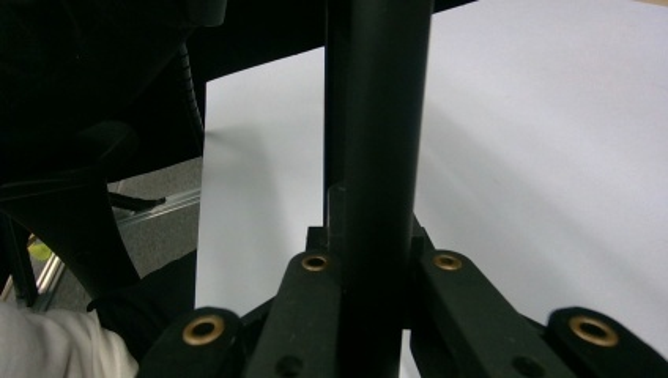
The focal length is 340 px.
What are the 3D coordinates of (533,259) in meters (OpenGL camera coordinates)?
(0.103, -0.036, -0.174)

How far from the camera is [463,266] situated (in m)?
0.074

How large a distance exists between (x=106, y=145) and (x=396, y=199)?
1.072ft

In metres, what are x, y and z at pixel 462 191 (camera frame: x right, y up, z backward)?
(0.083, -0.001, -0.219)

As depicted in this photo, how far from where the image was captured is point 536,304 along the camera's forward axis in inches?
6.17

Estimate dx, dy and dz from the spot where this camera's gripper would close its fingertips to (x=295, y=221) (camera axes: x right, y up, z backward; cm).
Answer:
(-3.4, -1.3, -11.8)

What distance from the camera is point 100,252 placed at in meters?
0.353

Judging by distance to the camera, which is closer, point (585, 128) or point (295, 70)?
point (585, 128)

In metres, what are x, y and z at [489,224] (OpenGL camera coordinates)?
(0.090, -0.020, -0.195)

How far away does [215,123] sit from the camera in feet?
1.200

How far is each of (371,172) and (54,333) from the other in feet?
1.072

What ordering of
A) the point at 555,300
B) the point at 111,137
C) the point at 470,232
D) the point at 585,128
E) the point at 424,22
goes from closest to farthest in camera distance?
the point at 424,22
the point at 555,300
the point at 470,232
the point at 585,128
the point at 111,137

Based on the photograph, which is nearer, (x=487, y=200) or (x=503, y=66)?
(x=487, y=200)

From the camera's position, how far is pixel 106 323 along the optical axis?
31.8cm

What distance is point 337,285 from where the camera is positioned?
0.068m

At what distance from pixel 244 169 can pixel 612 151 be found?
0.263 m

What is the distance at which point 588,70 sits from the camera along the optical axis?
0.294 metres

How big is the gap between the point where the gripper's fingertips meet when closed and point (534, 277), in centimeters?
11.0

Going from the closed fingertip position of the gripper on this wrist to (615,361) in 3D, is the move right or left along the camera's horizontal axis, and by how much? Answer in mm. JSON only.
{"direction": "right", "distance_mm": 33}

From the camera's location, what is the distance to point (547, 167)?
0.718 ft

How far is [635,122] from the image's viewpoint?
233 mm

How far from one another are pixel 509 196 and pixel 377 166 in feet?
0.586

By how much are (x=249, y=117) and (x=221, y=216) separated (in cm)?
14.6

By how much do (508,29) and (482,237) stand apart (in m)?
0.316

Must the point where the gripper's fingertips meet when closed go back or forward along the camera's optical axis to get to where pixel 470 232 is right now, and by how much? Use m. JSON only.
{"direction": "forward", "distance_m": 0.082}

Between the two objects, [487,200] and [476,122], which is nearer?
[487,200]

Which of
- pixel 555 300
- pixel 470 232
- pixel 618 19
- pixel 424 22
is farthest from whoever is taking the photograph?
pixel 618 19
